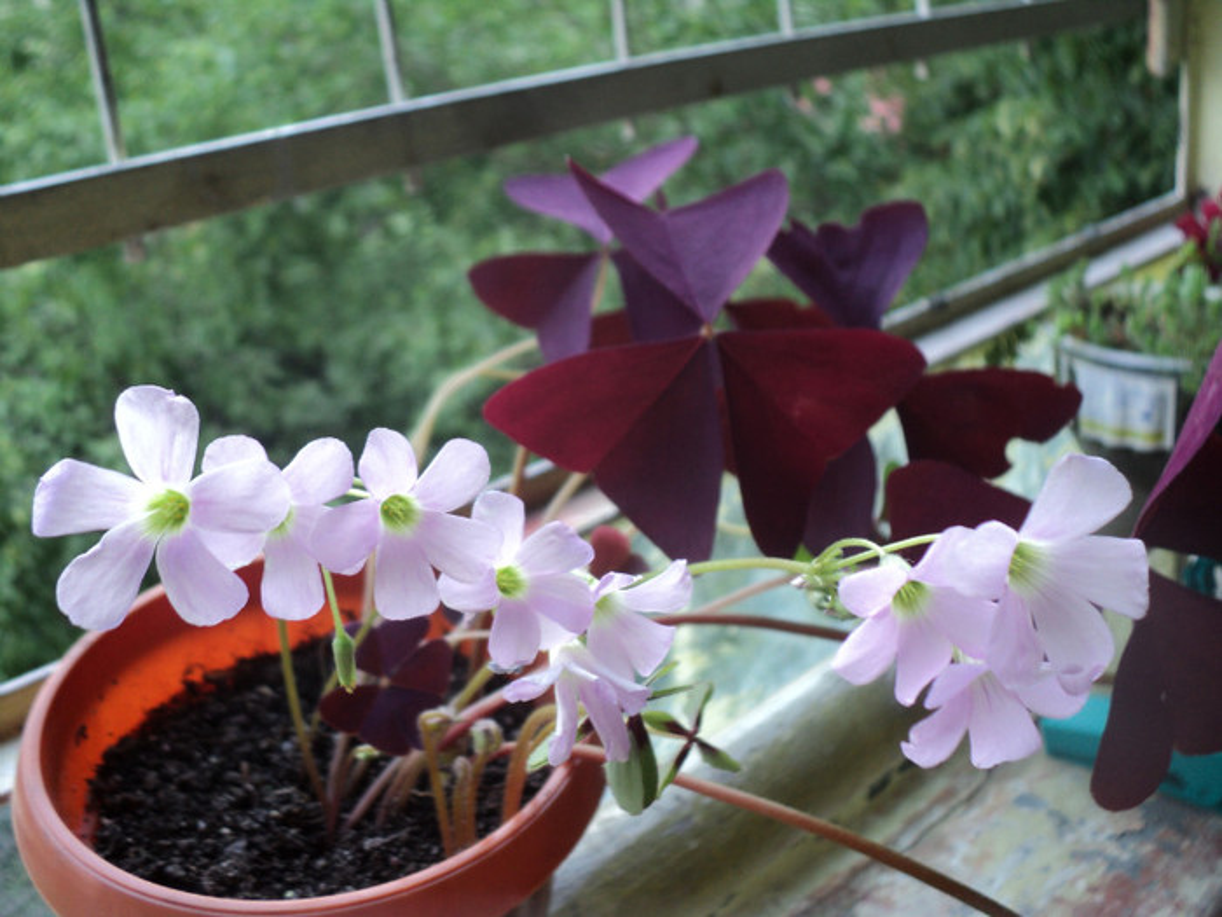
Input: Which is the more faraway one, the flower cluster seen at (348, 544) or the purple oxalis leaf cluster seen at (739, 367)? Answer in a sentence.
Output: Of the flower cluster seen at (348, 544) and the purple oxalis leaf cluster seen at (739, 367), the camera is farther from the purple oxalis leaf cluster.
Input: If you measured from the camera, would the pink flower seen at (156, 516) or the surface at (807, 273) be closer? Answer in a sentence.
Output: Looking at the pink flower seen at (156, 516) and the surface at (807, 273), the camera sits closer to the pink flower seen at (156, 516).
Input: How far does the camera sit from the surface at (967, 617)? No need to be exact. Answer in a sentence.
Output: The camera is separated from the surface at (967, 617) by 371 mm.
Input: From this vantage point, how far off is the surface at (793, 344)? No need to be exact. Tell me briefly.
Output: The surface at (793, 344) is at a depth of 452 mm.
